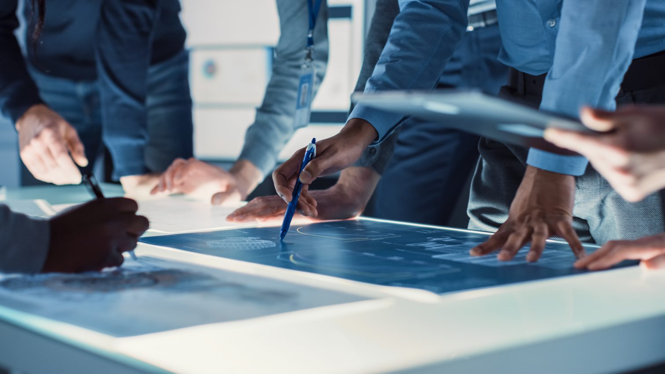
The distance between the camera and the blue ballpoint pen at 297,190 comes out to 1.30 metres.
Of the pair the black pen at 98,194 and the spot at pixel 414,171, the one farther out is the spot at pixel 414,171.
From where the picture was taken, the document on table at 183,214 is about 1.49 metres away.
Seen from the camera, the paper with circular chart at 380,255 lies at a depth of 1.10 metres.
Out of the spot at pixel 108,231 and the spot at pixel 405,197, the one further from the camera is the spot at pixel 405,197.
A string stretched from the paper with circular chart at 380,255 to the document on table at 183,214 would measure 0.49 metres.
